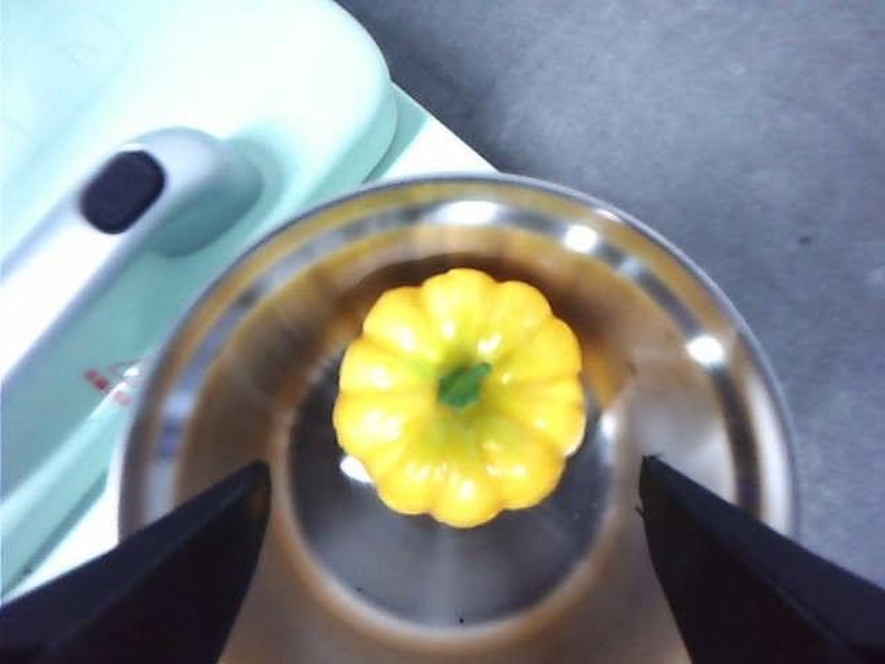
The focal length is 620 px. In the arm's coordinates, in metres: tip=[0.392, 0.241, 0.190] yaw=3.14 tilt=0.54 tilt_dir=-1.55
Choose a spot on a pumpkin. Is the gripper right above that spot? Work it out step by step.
Pumpkin: pixel (459, 396)
Spot straight below the gripper: (457, 466)
Offset right in the picture ≈ 0.000 m
Offset up in the picture ≈ 0.019 m
Picture right, in the arm's axes = (cos(yaw), sin(yaw)) = (cos(3.14), sin(3.14)) = (-1.000, 0.002)
Picture up, in the arm's axes = (-sin(yaw), cos(yaw)) = (-0.002, -1.000)
Move = offset right * picture right + offset up * picture up = 0.000 * (-1.000, 0.002) + 0.019 * (-0.002, -1.000) = (0.000, -0.019) m
Target = tip + move = (0.392, 0.241) + (0.000, -0.019) = (0.392, 0.222) m
Distance to move = sqrt(0.000^2 + (-0.019)^2) = 0.019 m
Lined up (within 0.02 m)? 0.019 < 0.02, so yes
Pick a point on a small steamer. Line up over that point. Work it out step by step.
Small steamer: pixel (692, 360)
Spot straight below the gripper: (457, 466)
Offset right in the picture ≈ 0.056 m
Offset up in the picture ≈ 0.027 m
Picture right, in the arm's axes = (cos(yaw), sin(yaw)) = (cos(3.14), sin(3.14)) = (-1.000, 0.002)
Picture up, in the arm's axes = (-sin(yaw), cos(yaw)) = (-0.002, -1.000)
Move = offset right * picture right + offset up * picture up = 0.056 * (-1.000, 0.002) + 0.027 * (-0.002, -1.000) = (-0.056, -0.027) m
Target = tip + move = (0.392, 0.241) + (-0.056, -0.027) = (0.336, 0.214) m
Distance to move = sqrt((-0.056)^2 + (-0.027)^2) = 0.062 m
Already lined up (within 0.02 m)? 0.062 >= 0.02, so no
